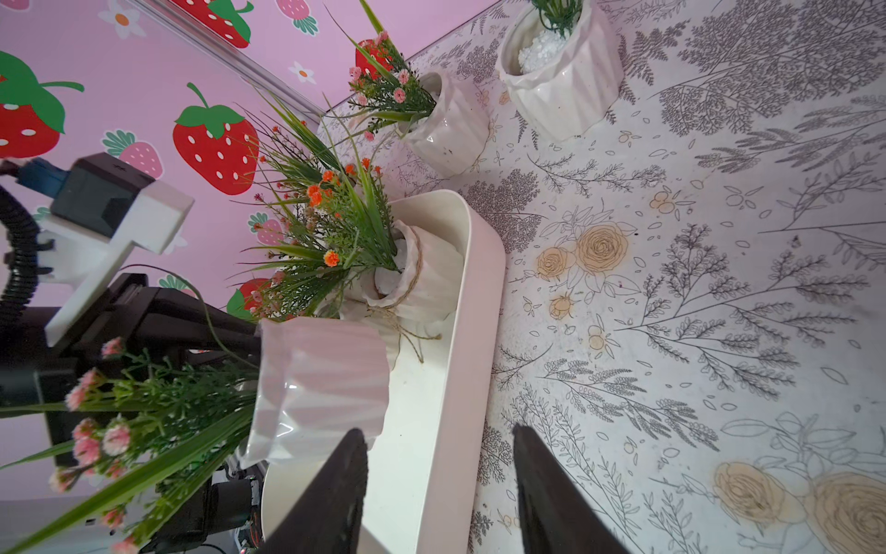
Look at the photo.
If the potted gypsophila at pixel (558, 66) slid straight toward the gripper, which way would it move across this image, right or left?
1: left
2: right
1
If the image gets a direction arrow showing which way the potted gypsophila must move to reach the gripper, does it point left or right?
1: right
2: left
2
